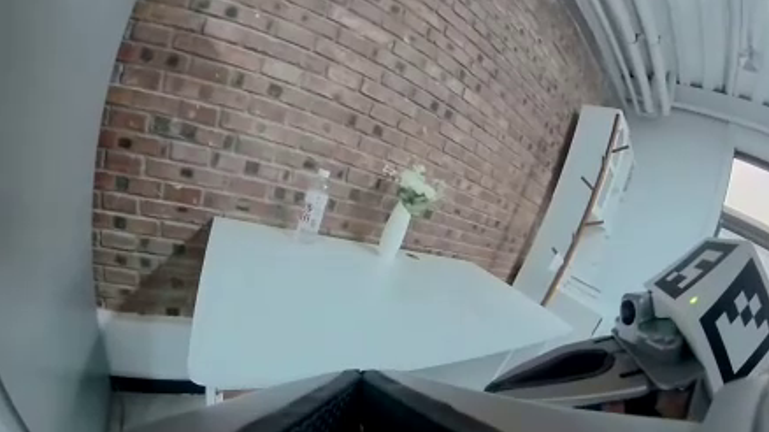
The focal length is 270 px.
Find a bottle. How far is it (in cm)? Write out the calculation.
Position in the image: (315, 199)
Edge pixels: (305, 237), (324, 170)
Apparent size = √((324 - 305)² + (237 - 170)²) = 70 px
Actual size ≈ 20.0 cm
Depth = focal length · actual size / apparent size = 270 · 20.0 / 70 = 77.1 cm
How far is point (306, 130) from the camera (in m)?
0.760
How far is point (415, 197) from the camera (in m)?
0.815
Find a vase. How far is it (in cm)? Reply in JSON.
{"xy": [397, 223], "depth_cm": 86.3}
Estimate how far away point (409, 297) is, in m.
0.671
